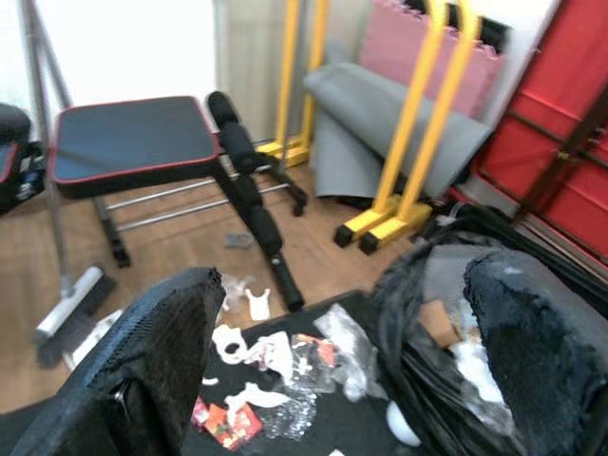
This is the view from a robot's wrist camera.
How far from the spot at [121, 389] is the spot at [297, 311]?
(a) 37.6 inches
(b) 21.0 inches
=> (a) 37.6 inches
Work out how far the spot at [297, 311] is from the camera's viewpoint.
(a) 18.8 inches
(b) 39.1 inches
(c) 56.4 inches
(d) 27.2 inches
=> (b) 39.1 inches
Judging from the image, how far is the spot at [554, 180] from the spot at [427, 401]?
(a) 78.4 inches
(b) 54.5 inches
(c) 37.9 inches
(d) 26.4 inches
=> (d) 26.4 inches
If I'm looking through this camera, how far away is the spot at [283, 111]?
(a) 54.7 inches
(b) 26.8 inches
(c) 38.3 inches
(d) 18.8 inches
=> (a) 54.7 inches
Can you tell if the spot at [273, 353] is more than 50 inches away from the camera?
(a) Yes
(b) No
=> (b) No
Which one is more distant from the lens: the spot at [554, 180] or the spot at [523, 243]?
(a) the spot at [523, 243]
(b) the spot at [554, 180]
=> (b) the spot at [554, 180]
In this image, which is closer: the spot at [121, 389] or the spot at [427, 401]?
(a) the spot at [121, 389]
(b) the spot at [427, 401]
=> (a) the spot at [121, 389]
